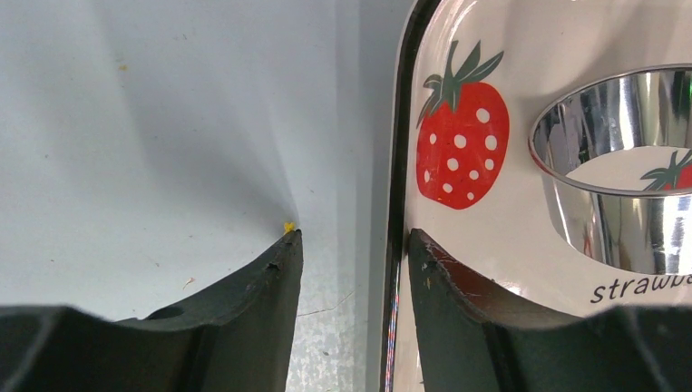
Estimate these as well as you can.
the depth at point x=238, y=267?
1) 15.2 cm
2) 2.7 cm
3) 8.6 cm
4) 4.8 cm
1)
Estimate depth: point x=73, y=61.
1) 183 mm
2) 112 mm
2)
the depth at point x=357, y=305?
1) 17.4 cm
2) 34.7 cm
1)
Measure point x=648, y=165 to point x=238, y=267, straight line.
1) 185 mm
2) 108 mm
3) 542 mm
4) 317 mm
1)
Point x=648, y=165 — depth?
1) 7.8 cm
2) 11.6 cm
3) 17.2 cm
3)
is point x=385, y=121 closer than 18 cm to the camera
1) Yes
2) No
1)
